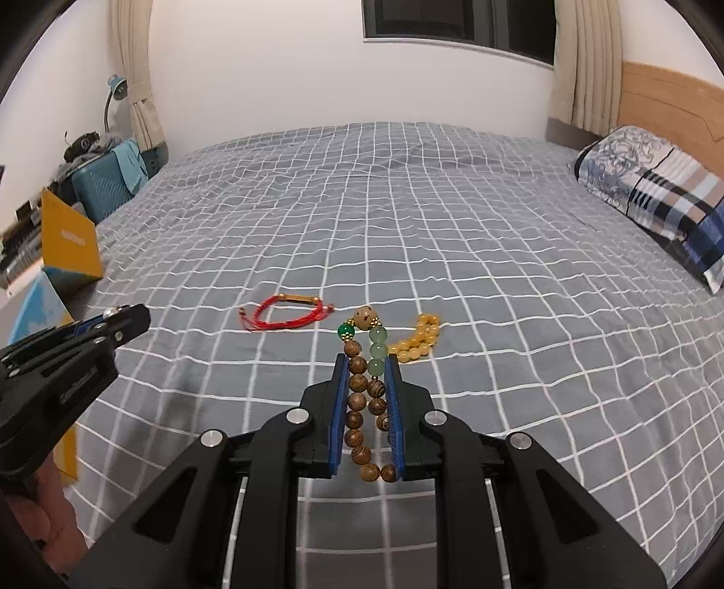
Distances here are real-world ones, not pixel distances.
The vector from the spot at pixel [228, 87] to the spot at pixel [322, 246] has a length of 1.03 m.
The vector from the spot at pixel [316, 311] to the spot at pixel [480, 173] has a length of 0.64 m.
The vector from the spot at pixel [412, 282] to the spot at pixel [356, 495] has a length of 0.22 m.
